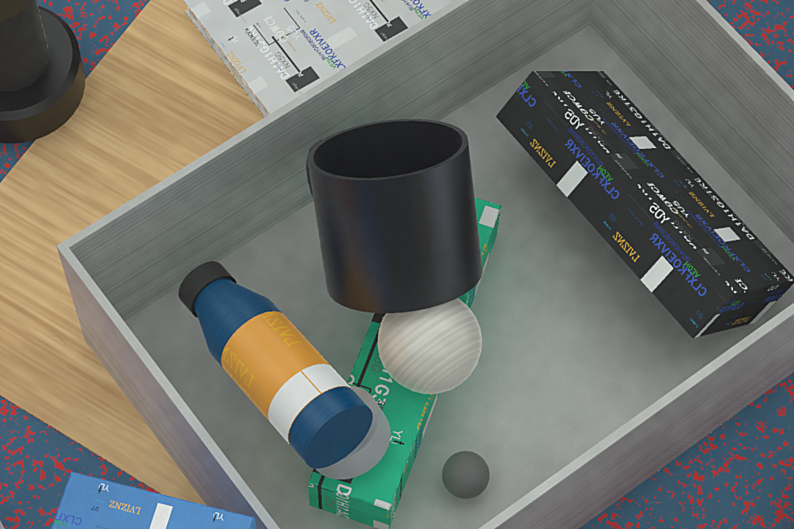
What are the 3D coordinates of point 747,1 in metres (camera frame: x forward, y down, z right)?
(1.249, -0.169, 0.225)

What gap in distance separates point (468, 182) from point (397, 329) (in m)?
0.09

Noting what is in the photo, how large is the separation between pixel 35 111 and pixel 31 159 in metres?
0.04

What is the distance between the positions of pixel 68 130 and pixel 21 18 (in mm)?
102

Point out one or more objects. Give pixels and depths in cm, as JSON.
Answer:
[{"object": "ball", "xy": [430, 346], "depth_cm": 103.1}, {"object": "mug", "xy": [397, 217], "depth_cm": 100.8}]

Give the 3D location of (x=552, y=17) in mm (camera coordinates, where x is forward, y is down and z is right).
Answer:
(1188, -151, 95)

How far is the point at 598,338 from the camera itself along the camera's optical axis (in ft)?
3.72

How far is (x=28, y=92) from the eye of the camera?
3.823ft

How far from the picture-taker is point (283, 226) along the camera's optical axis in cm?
116.4

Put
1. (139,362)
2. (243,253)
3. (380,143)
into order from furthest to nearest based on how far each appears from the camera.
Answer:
(243,253)
(380,143)
(139,362)

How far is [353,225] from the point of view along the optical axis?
1015mm

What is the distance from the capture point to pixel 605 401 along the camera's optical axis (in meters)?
1.12

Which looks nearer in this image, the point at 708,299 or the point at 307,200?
the point at 708,299

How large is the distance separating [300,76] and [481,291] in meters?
0.18

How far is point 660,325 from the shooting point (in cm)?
113.9

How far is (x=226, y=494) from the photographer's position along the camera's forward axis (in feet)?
3.30

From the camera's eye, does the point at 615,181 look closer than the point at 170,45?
Yes

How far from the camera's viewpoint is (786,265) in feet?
3.80
